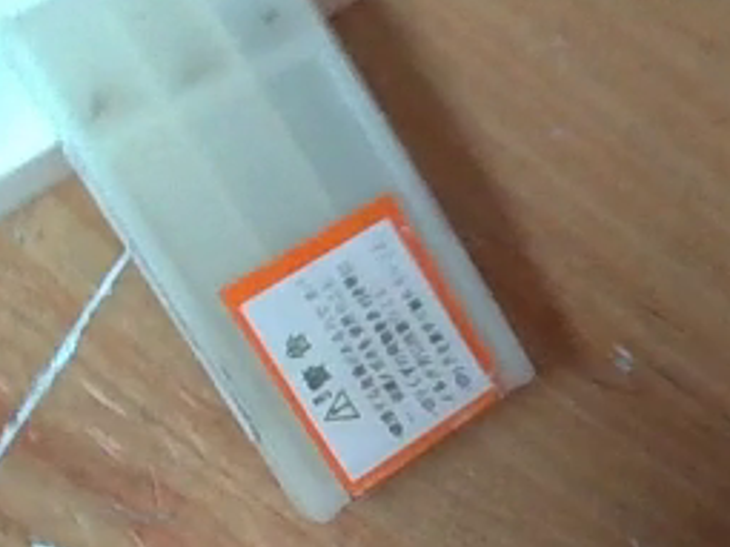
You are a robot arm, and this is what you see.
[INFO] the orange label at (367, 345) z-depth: 7.5 inches
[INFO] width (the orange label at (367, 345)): 1.3 inches
